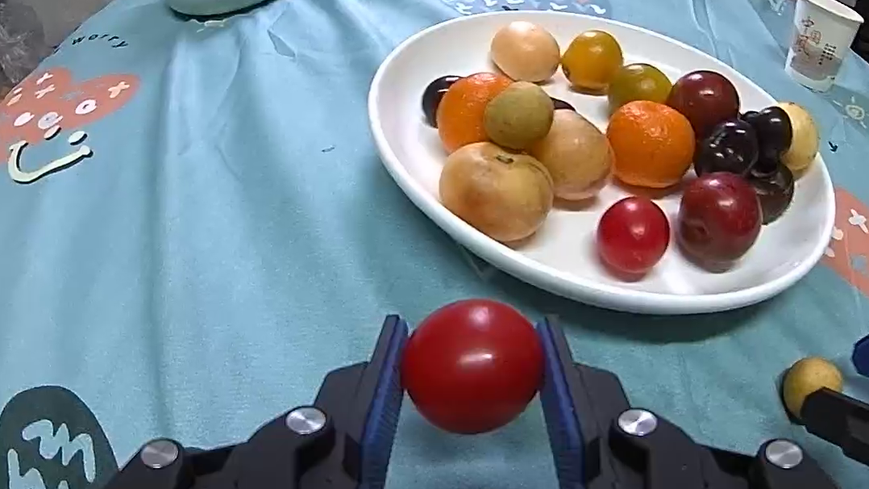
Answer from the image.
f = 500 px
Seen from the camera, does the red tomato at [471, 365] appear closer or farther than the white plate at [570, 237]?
closer
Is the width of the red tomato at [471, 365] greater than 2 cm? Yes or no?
yes
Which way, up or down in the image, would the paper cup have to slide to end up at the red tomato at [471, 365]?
down
